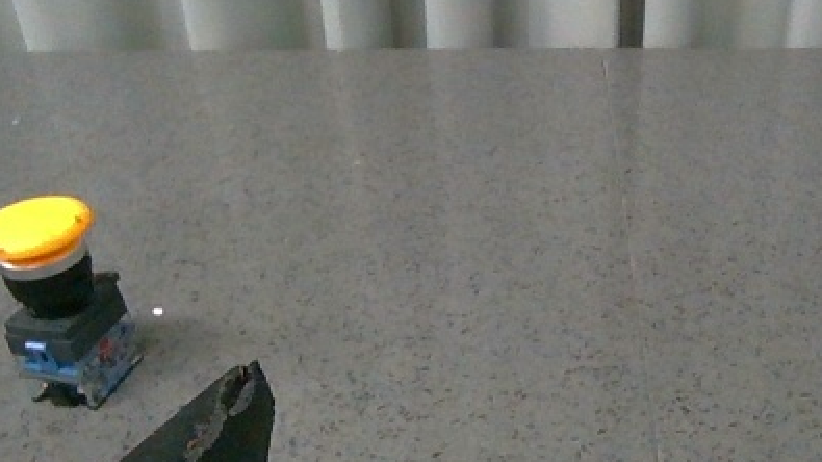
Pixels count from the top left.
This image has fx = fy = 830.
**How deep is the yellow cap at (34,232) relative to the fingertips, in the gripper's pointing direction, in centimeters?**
It's 15.5 cm.

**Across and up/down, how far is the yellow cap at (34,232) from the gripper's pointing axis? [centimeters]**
Go 16.7 cm to the left and 7.7 cm down.

